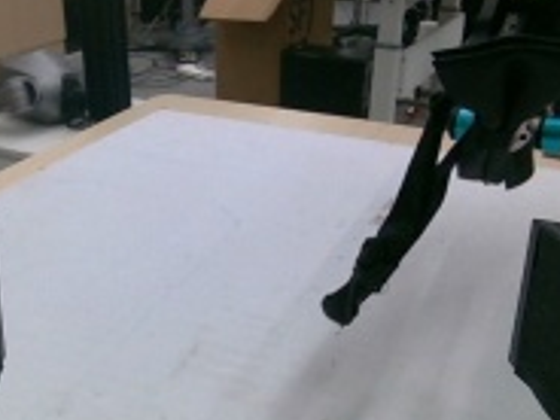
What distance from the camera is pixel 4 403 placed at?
11.89 inches

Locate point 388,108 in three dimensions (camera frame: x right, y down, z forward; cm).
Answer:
(33.3, -32.3, 216.9)

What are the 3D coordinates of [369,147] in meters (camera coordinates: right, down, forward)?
(0.080, -0.057, 0.627)

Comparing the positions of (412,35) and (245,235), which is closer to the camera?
(245,235)

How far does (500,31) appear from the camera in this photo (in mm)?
343

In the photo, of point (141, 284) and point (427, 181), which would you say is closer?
point (427, 181)

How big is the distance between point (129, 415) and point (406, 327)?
0.528 ft

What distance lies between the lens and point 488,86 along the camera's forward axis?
0.226 m

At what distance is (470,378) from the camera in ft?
1.112

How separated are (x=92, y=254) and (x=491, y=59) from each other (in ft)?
0.983

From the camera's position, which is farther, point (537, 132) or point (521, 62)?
point (537, 132)

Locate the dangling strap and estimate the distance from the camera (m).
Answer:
[400, 229], 0.265 m

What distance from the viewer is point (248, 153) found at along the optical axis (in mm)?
605

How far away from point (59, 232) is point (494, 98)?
0.327m

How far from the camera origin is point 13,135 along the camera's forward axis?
7.714ft

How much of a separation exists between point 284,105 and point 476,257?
1971mm

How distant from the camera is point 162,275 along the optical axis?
41.1 centimetres

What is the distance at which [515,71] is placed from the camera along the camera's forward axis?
0.220m
